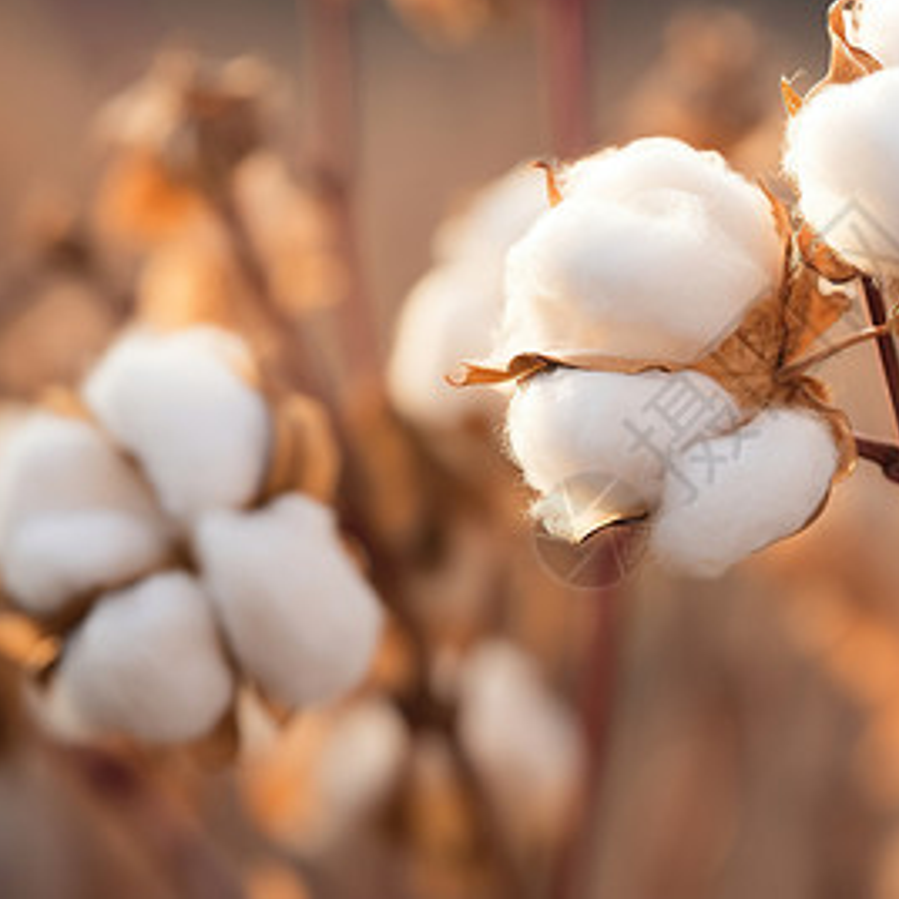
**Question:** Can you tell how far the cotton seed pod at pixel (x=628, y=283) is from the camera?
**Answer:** ~46.1 cm

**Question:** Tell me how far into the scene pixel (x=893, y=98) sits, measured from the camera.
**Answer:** ~44.9 cm

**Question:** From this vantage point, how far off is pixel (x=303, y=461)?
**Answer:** ~60.8 cm

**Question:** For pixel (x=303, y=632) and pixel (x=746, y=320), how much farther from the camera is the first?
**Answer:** ~9.6 cm

